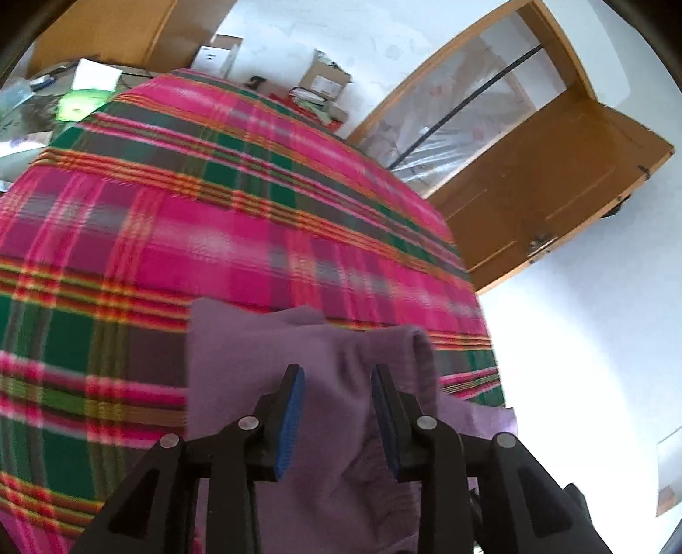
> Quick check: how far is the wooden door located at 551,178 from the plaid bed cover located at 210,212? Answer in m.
1.498
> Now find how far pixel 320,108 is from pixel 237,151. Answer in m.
0.934
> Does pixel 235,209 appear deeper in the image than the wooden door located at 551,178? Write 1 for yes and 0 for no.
0
